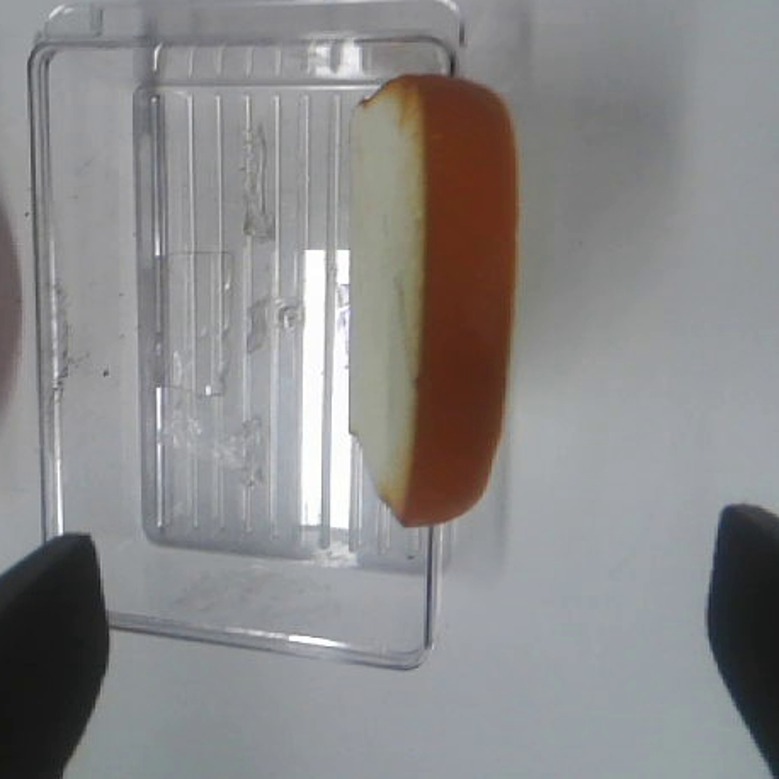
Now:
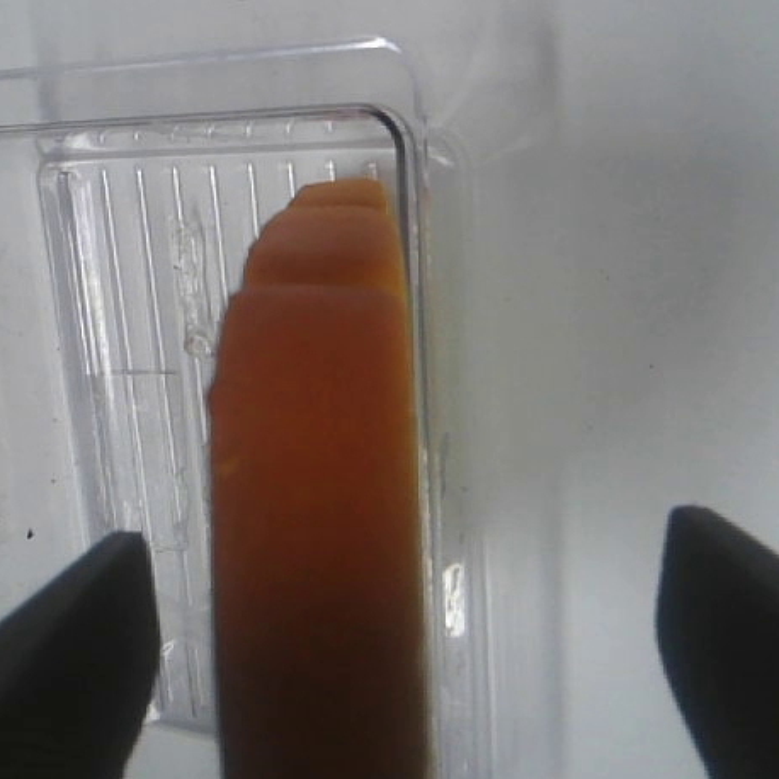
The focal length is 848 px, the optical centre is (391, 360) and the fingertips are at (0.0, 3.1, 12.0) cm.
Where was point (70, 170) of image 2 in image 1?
[162, 94]
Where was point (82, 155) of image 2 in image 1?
[172, 83]
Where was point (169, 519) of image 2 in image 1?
[211, 370]
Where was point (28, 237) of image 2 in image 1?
[120, 145]
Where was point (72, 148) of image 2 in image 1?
[165, 77]
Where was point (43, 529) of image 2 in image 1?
[113, 372]
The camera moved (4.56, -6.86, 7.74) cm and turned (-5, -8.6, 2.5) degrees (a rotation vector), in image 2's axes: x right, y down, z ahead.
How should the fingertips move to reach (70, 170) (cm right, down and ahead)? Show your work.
Same point in image 1: (162, 94)
Lens distortion: small
Without the rotation = (162, 94) rotated by (5, 8.6, -2.5) degrees = (276, 27)
Disparity in x = 276 - 70 = 206 px
Pixels from centre = 276 - 391 = -115 px
Depth = (focal length * move right - pixels from centre * move ahead) / disparity = (848 * 4.56 - (-115) * 7.74) / 206 = (3866.88 - (-890.1)) / 206 = 4756.98 / 206 = 23.1 cm
Right of the camera = (x - centre x) * depth / focal length = (70 - 391) * 23.1 / 848 = -8.7 cm
Down from the camera = (y - centre y) * depth / focal length = (170 - 360) * 23.1 / 848 = -5.2 cm
From the fingertips = (right, down, depth) - fingertips = (-8.7, -5.2, 23.1) - (0.0, 3.1, 12.0) = (-8.7, -8.3, 11.1) cm
Between the fingers? no
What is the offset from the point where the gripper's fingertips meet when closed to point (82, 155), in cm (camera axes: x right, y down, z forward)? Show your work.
Same point in image 1: (172, 83)
Lens distortion: small
Without the rotation = (172, 83) rotated by (5, 8.6, -2.5) degrees = (285, 15)
Disparity in x = 285 - 82 = 203 px
Pixels from centre = 285 - 391 = -106 px
Depth = (focal length * move right - pixels from centre * move ahead) / disparity = (848 * 4.56 - (-106) * 7.74) / 203 = (3866.88 - (-820.44)) / 203 = 4687.32 / 203 = 23.1 cm
Right of the camera = (x - centre x) * depth / focal length = (82 - 391) * 23.1 / 848 = -8.4 cm
Down from the camera = (y - centre y) * depth / focal length = (155 - 360) * 23.1 / 848 = -5.6 cm
From the fingertips = (right, down, depth) - fingertips = (-8.4, -5.6, 23.1) - (0.0, 3.1, 12.0) = (-8.4, -8.7, 11.1) cm
Between the fingers? no
